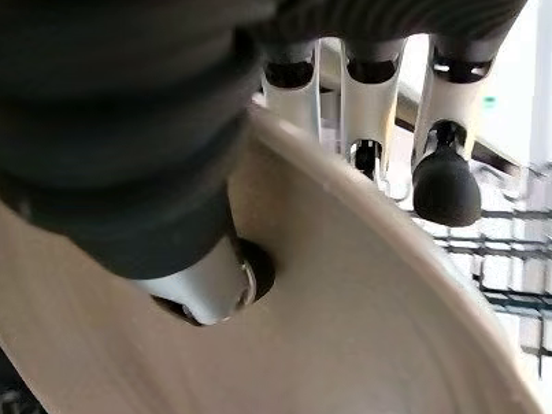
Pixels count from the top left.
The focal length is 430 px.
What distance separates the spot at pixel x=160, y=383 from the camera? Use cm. 16.1 cm.
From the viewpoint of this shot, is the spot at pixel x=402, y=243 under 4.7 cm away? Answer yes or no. No.
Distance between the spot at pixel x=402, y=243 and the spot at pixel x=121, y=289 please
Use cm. 11.6 cm.
